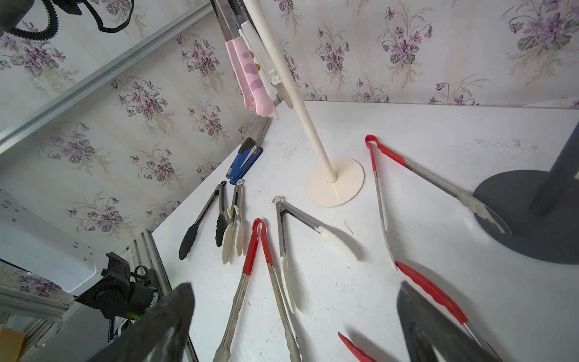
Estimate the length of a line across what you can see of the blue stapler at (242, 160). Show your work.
True size ~ 13.9 cm
Endpoints: (228, 178), (255, 144)
Size in the image = sqrt((255 - 228)**2 + (178 - 144)**2) = 43 px
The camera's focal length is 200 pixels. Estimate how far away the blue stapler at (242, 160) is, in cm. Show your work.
Distance = focal length * true size / size in the image = 200 * 13.9 / 43 = 64.7 cm
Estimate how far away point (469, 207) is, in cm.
32.5
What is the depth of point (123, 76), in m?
0.585
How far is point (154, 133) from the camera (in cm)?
67.1
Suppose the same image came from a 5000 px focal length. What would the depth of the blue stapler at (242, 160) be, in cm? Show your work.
Distance = focal length * true size / size in the image = 5000 * 13.9 / 43 = 1616.3 cm
